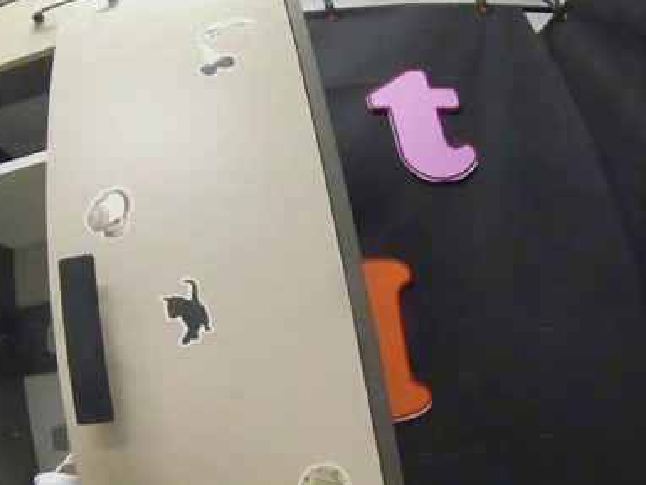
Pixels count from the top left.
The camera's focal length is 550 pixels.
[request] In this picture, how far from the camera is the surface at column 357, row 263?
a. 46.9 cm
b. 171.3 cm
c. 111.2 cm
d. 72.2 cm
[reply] a.
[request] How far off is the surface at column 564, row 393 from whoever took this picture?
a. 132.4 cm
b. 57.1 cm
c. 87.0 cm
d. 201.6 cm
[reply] c.
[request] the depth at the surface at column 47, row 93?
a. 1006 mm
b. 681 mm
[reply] b.
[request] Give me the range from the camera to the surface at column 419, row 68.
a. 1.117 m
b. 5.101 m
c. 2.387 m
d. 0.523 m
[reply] a.
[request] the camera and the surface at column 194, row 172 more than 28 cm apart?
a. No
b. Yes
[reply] b.
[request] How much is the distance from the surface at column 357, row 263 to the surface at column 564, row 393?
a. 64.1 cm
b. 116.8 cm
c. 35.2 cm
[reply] a.
